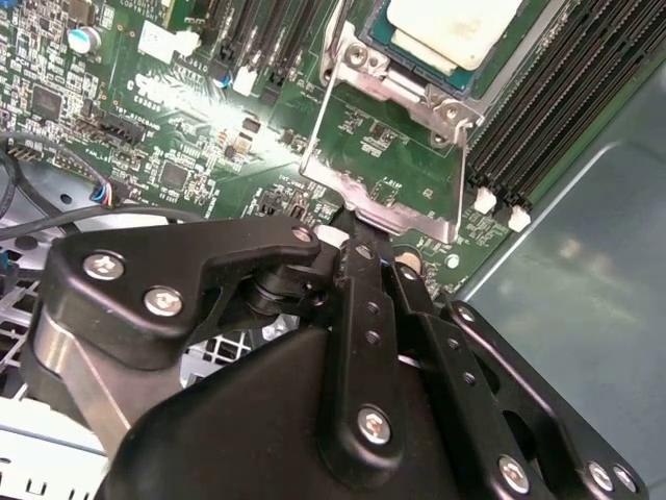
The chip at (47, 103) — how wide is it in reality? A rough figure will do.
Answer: Looks like 0.01 m.
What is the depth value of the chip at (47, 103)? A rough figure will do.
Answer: Its depth is about 0.17 m.
